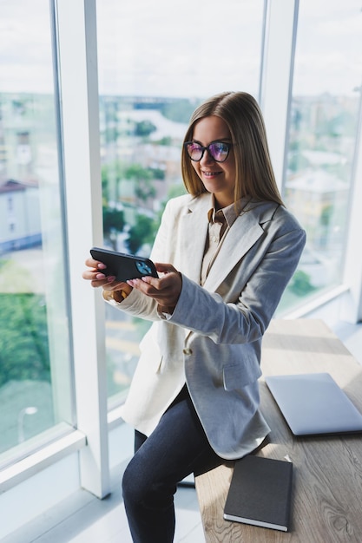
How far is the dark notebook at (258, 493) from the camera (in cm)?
139.8
